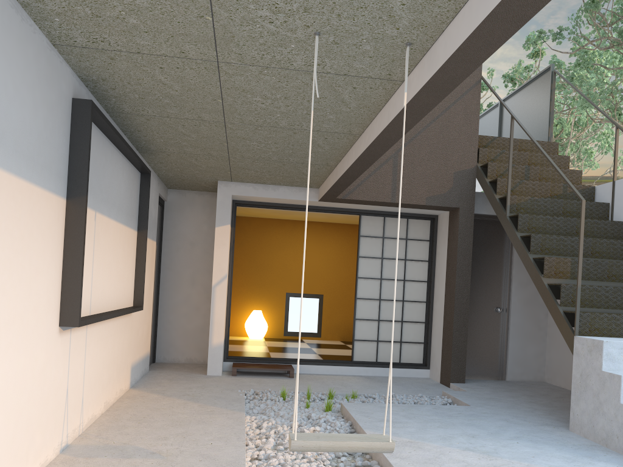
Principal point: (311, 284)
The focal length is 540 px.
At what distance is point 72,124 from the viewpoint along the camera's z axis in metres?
3.00

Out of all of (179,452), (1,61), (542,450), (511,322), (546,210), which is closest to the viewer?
(1,61)

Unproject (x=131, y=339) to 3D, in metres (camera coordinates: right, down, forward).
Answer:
(-1.68, 0.51, 5.03)

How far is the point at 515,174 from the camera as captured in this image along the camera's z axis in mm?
5893

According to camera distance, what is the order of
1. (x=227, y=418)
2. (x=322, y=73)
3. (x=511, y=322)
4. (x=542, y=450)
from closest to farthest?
(x=322, y=73)
(x=542, y=450)
(x=227, y=418)
(x=511, y=322)

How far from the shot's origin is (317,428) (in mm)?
3991

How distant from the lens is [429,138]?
6.01 meters

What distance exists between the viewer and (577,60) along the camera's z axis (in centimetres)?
736

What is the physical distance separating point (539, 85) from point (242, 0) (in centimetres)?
604

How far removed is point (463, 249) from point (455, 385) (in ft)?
4.99

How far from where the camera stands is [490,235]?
655 centimetres

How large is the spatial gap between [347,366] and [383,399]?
1350 mm

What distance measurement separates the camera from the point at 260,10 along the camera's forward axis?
7.29ft

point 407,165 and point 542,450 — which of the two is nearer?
point 542,450

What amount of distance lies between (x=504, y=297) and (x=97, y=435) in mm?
4898

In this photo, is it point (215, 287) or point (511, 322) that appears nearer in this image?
point (215, 287)

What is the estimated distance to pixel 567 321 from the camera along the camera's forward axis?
425cm

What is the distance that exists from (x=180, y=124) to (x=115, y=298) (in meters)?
1.44

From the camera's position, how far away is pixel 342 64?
271 cm

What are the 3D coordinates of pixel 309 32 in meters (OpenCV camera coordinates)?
(-0.01, -1.12, 2.39)

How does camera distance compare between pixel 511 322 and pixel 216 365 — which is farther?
pixel 511 322

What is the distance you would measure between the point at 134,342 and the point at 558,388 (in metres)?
4.62

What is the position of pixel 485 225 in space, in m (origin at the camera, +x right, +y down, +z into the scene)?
(2.11, -0.72, 6.54)
